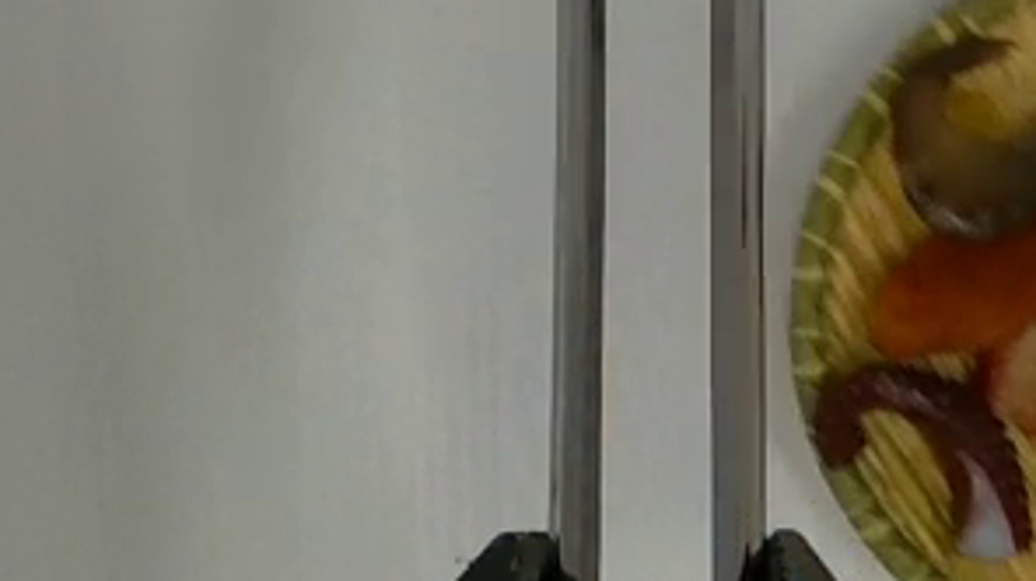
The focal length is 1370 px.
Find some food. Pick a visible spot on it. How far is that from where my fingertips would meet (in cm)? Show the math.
Where the fingertips would meet: pixel (649, 567), depth ~ 14.9 cm
Food: pixel (960, 292), depth ~ 31.6 cm
Forward = object depth - fingertip depth = 31.6 - 14.9 = 16.7 cm
Right of the fingertips ~ 7.3 cm
Down from the fingertips ~ -4.2 cm
Distance = sqrt(forward**2 + right**2 + down**2) = sqrt(16.7**2 + 7.3**2 + (-4.2)**2) = 18.7 cm
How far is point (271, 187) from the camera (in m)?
0.340
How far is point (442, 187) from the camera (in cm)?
34.2
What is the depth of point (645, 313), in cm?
34.4
